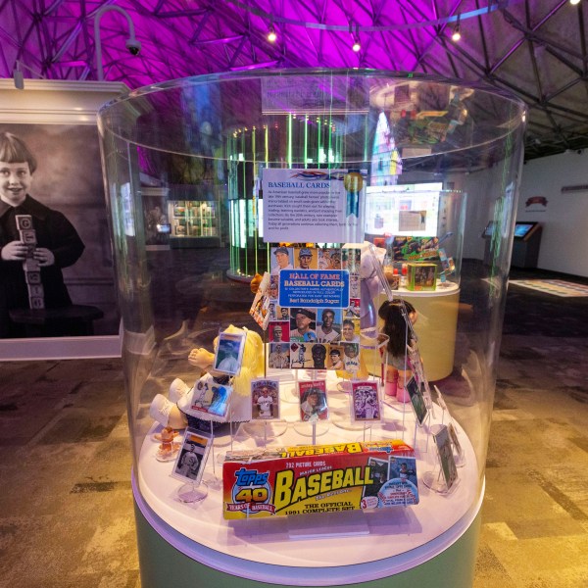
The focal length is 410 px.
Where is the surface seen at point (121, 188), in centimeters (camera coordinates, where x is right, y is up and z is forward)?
(-57, 34, 134)

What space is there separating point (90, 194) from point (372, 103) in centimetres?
404

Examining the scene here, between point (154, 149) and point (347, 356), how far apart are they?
3.32ft

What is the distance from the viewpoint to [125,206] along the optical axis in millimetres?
1371

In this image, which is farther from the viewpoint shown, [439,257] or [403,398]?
[439,257]

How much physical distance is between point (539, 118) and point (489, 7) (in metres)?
3.70

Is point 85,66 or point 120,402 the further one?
point 85,66

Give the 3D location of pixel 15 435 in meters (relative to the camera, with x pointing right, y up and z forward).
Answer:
(-2.04, -1.03, 2.99)

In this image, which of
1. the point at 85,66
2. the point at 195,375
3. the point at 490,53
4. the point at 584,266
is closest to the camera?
the point at 195,375

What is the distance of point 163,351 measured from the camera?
302cm

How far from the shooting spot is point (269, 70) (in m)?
1.01

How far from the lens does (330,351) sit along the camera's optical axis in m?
1.28

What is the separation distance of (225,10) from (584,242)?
475 inches

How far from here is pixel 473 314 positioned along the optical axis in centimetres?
227

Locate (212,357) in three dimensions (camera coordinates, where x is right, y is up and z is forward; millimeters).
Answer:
(-319, -247, 1600)

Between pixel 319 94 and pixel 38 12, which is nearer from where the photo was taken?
pixel 319 94

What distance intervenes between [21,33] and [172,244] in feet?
52.2

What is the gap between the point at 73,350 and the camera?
4.62 metres

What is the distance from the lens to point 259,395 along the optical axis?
53.4 inches

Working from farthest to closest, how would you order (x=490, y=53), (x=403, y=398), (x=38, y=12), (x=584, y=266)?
(x=38, y=12), (x=584, y=266), (x=490, y=53), (x=403, y=398)

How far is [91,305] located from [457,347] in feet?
12.6

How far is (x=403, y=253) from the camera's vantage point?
3184mm

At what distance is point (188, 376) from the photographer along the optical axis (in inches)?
108
